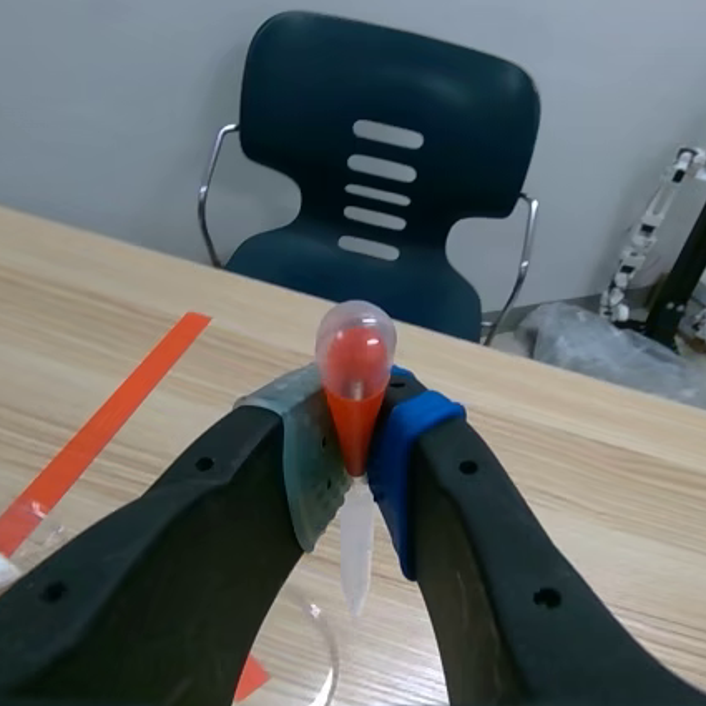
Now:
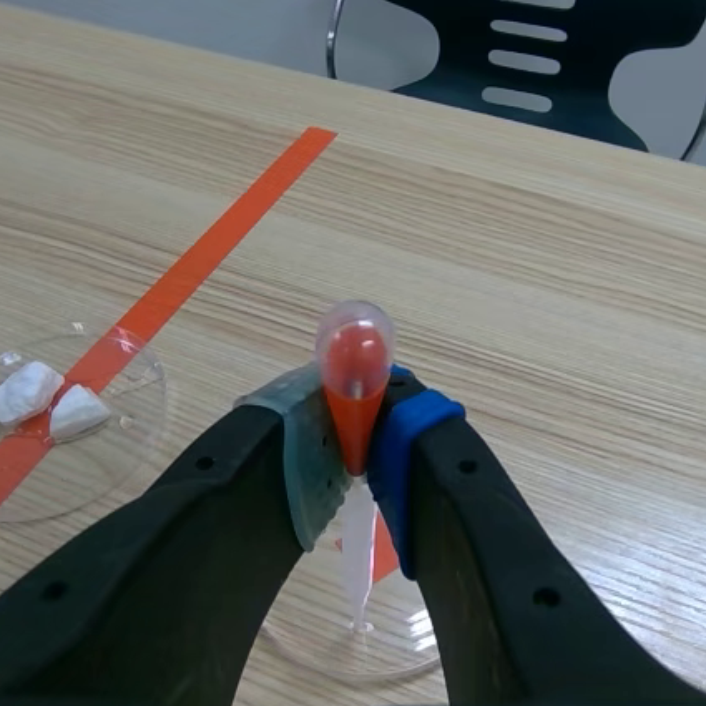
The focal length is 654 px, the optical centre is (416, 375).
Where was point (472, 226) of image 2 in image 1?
hidden
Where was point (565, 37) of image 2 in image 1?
[409, 202]
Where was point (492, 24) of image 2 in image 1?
[347, 187]
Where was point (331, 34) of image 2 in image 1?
[203, 187]
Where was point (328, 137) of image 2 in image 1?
[204, 321]
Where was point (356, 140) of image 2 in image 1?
[227, 324]
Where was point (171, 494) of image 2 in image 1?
on the gripper
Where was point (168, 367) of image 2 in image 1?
[70, 531]
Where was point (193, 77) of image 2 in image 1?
[85, 260]
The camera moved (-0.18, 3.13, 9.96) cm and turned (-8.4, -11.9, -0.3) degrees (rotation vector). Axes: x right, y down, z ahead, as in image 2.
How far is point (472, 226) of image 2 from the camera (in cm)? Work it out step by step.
Match in image 1: hidden, so can't triangulate
Estimated depth ≈ 34.0 cm
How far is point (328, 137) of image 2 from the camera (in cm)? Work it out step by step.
Match in image 1: (204, 321)
Lens distortion: small
With the camera's turn undone = (204, 321) rotated by (8.4, 11.9, 0.3) degrees = (344, 226)
Disparity in y = 226 − 137 = 89 px
Pixels from centre = 226 − 375 = -149 px
Depth = (focal length × move down − pixels from centre × move ahead) / disparity = (654 × 3.13 − (-149) × 9.96) / 89 = (2047.02 − (-1484.04)) / 89 = 3531.06 / 89 = 39.7 cm
